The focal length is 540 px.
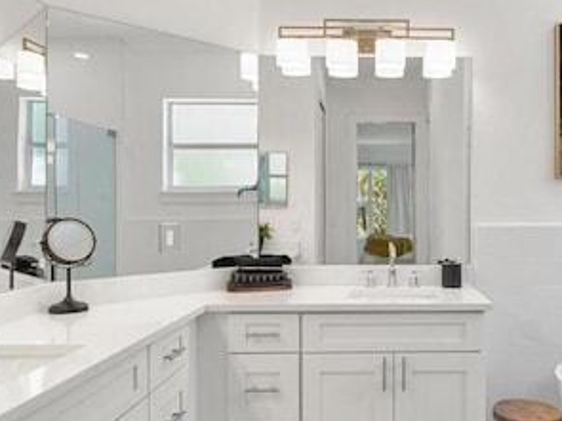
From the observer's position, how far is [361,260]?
2807 millimetres

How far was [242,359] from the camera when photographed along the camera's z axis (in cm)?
232

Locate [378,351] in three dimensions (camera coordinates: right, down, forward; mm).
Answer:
(415, 587, 2223)

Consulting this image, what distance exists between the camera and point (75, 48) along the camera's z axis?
2.48 meters

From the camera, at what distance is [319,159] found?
282cm

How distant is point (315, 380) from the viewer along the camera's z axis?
7.44 ft

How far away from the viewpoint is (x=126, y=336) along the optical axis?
1804 mm

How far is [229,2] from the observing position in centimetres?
284

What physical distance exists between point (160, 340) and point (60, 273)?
0.73 m

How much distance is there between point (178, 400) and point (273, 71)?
1.65m

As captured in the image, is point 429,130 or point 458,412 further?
point 429,130

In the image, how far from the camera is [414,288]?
2.67 metres

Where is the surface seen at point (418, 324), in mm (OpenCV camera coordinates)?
(581, 478, 2198)

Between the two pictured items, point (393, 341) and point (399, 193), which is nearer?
point (393, 341)

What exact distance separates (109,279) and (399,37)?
1.81 m

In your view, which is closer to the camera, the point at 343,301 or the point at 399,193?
the point at 343,301

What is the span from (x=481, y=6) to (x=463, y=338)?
1728 millimetres

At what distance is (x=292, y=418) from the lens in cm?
228

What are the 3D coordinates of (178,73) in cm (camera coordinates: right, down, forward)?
(-46, -66, 272)

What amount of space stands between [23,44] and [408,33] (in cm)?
170

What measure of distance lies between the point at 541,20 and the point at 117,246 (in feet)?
7.78
